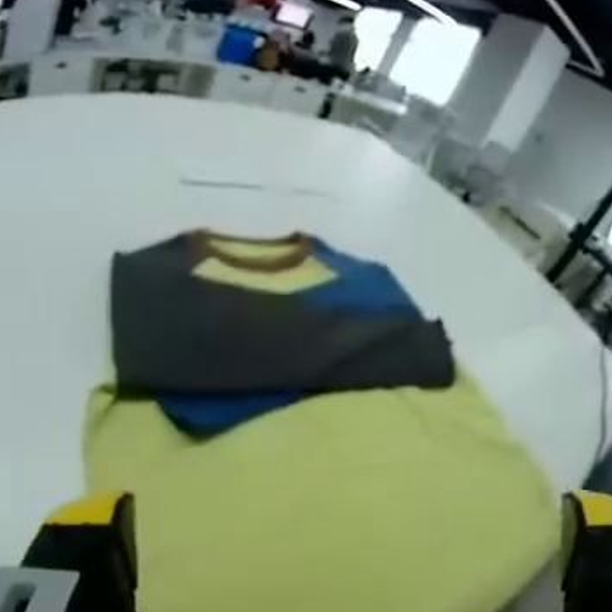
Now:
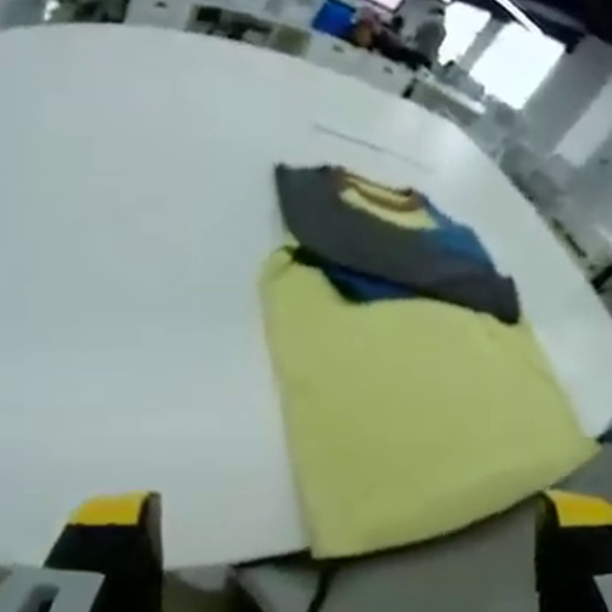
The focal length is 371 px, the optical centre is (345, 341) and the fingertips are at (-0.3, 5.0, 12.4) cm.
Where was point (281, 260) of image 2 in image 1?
[100, 404]
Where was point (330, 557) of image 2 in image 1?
out of view
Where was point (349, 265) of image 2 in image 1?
[194, 386]
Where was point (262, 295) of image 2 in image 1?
[84, 452]
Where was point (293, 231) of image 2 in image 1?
[117, 358]
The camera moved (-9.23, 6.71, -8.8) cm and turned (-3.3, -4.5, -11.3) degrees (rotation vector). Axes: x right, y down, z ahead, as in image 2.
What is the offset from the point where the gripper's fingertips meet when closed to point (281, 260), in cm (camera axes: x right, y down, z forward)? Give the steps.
Same point in image 1: (100, 404)
Lens distortion: too large to triangulate
Estimated depth ≈ 30.1 cm
Right of the camera ≈ -5.3 cm
Down from the camera ≈ -6.7 cm
From the fingertips = (right, down, depth) - fingertips = (-5.3, -6.7, 30.1) - (-0.3, 5.0, 12.4) = (-5.0, -11.7, 17.7) cm
Between the fingers? no
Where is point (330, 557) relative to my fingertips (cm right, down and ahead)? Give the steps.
Same point in image 1: out of view, so can't triangulate
Estimated depth ≈ 18.1 cm
Right of the camera ≈ -0.8 cm
Down from the camera ≈ 12.0 cm
From the fingertips = (right, down, depth) - fingertips = (-0.8, 12.0, 18.1) - (-0.3, 5.0, 12.4) = (-0.5, 7.0, 5.7) cm
Between the fingers? no
